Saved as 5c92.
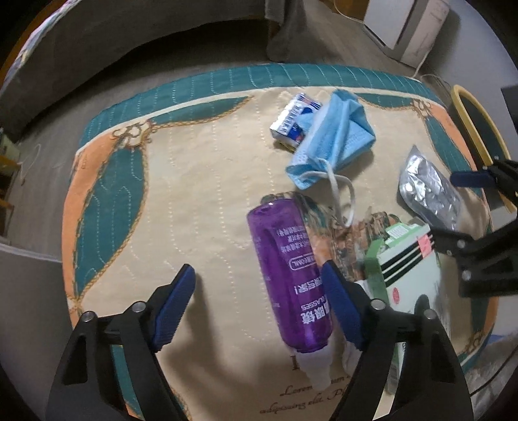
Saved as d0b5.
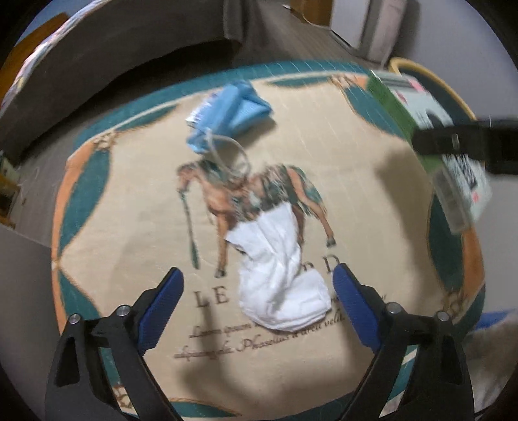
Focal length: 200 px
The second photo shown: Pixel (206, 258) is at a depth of 5.6 inches.
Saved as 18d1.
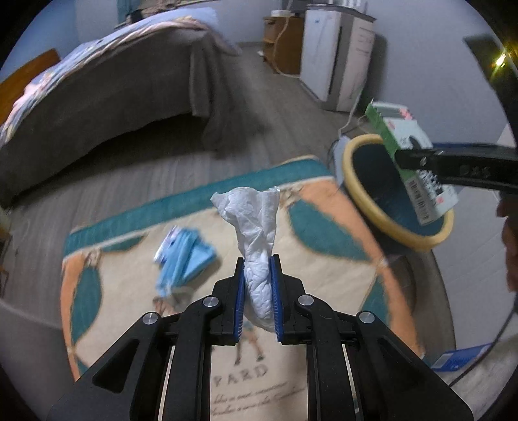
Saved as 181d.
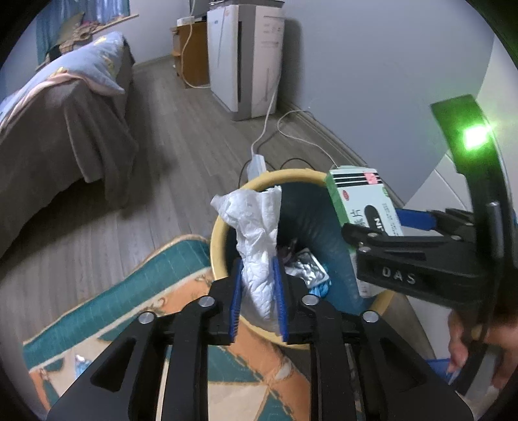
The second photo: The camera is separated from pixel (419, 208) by 5.6 inches.
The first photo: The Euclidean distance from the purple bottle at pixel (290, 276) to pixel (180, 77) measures 25.5 inches.
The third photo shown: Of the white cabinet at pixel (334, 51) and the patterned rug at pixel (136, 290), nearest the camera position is the patterned rug.
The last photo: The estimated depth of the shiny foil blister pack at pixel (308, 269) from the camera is 15.6 inches.
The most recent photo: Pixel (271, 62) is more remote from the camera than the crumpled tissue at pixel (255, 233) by 21.9 inches.
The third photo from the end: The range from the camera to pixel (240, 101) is 6.4 inches.
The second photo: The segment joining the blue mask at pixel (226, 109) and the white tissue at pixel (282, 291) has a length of 5.9 inches.
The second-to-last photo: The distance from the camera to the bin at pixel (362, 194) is 10.0 inches.
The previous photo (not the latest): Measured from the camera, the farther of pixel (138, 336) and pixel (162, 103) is pixel (162, 103).
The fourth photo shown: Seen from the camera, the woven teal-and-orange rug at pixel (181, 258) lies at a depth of 9.3 inches.
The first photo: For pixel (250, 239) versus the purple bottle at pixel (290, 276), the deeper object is pixel (250, 239).
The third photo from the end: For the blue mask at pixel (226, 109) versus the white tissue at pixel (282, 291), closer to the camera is the white tissue.
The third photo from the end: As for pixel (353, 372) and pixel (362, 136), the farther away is pixel (362, 136).
